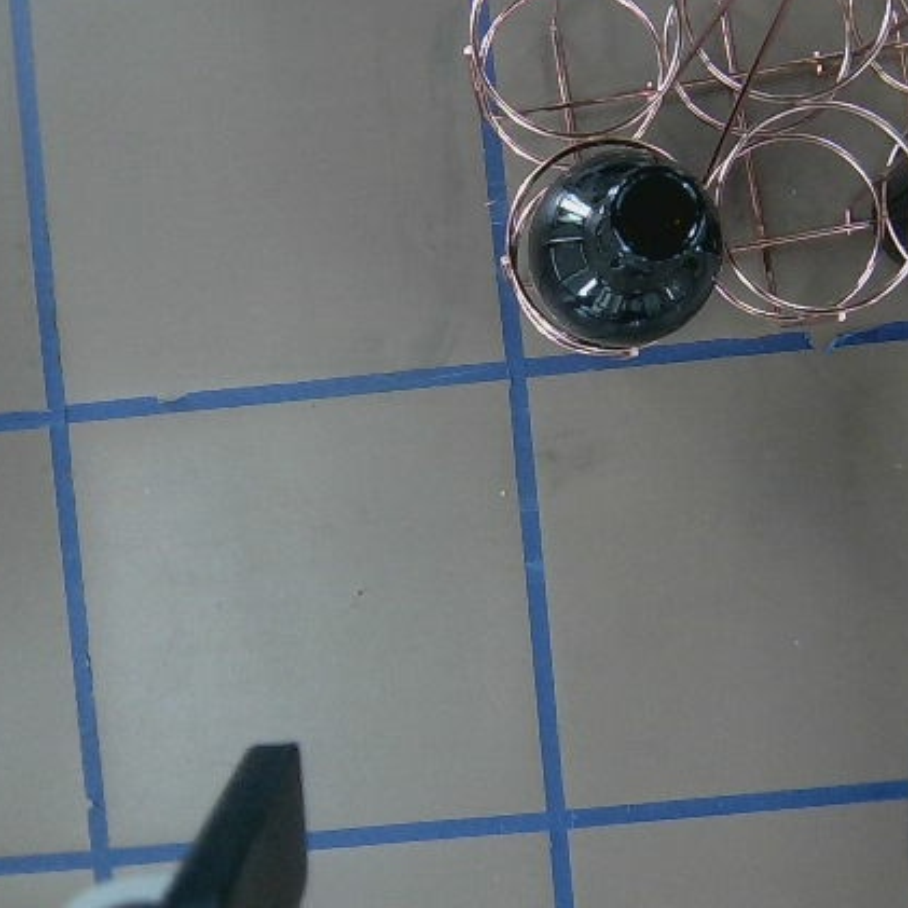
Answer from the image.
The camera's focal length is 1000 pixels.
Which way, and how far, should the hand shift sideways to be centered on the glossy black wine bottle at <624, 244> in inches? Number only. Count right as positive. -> 0.5
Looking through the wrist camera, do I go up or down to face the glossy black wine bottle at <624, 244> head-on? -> up
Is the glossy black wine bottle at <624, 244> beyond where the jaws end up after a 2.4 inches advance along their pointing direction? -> yes
